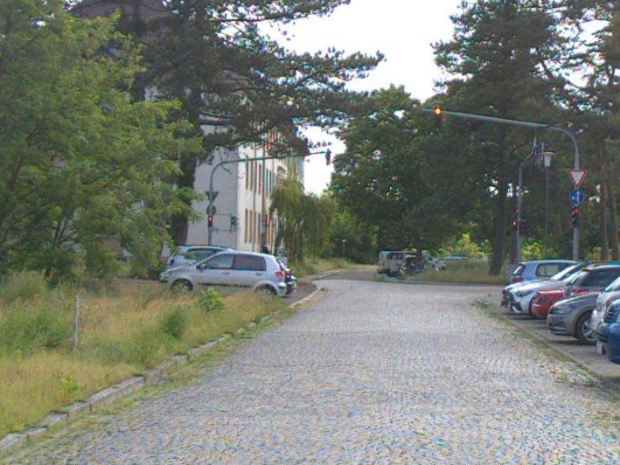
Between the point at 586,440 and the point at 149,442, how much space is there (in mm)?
3828

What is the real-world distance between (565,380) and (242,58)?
1712 inches

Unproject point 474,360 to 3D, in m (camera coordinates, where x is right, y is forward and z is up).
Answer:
(2.55, 21.80, -1.90)

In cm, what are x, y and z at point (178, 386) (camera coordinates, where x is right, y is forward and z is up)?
(-166, 1815, -188)

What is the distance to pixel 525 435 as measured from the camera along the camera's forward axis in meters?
12.7

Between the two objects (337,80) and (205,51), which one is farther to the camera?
(337,80)

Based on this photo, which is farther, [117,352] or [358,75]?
[358,75]

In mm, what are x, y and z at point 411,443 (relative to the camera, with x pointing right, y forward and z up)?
(862, 11919, -1703)

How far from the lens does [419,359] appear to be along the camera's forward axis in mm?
21706

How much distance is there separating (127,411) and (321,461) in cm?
487

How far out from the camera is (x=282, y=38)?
65.0m

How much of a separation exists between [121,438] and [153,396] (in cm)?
402

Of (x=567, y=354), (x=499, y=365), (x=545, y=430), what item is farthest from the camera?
(x=567, y=354)

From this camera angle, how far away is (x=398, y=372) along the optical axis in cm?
1939

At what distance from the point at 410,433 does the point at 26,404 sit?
376 centimetres

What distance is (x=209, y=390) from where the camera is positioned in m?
17.1

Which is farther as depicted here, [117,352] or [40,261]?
[40,261]

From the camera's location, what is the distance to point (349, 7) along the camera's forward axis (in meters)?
64.0

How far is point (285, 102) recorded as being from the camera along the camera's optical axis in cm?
5887

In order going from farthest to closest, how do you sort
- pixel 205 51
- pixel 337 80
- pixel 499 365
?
pixel 337 80
pixel 205 51
pixel 499 365

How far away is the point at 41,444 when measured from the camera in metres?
12.3

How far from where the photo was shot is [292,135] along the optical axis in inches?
2600

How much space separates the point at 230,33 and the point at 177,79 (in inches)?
310
